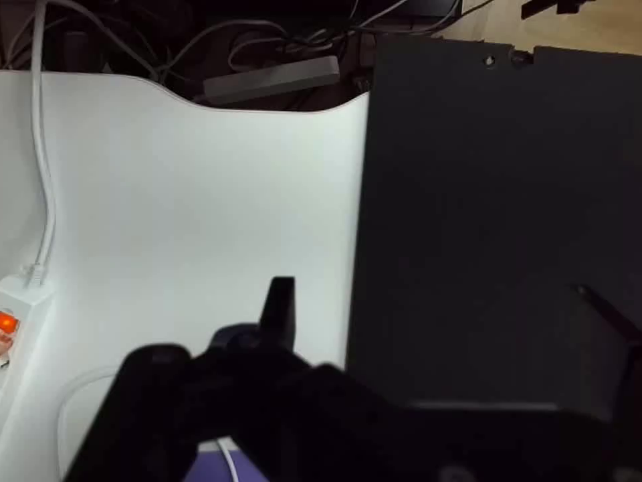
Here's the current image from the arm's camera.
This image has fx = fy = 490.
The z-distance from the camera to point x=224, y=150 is 52.8 centimeters.
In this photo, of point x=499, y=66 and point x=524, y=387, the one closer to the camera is point x=499, y=66.
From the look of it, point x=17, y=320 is 53.7 centimeters from the camera.
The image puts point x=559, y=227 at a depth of 54.4 centimeters.
